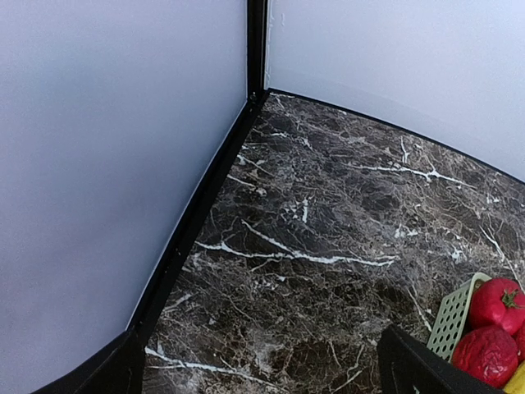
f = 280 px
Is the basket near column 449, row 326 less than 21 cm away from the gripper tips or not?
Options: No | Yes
No
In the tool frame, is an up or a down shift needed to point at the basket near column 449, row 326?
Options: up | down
down
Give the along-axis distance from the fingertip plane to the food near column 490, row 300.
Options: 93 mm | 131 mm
93 mm
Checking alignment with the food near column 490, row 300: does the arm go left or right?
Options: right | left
right
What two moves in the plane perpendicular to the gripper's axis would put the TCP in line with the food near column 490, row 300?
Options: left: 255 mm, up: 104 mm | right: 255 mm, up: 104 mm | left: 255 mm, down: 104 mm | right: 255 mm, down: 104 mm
right: 255 mm, down: 104 mm
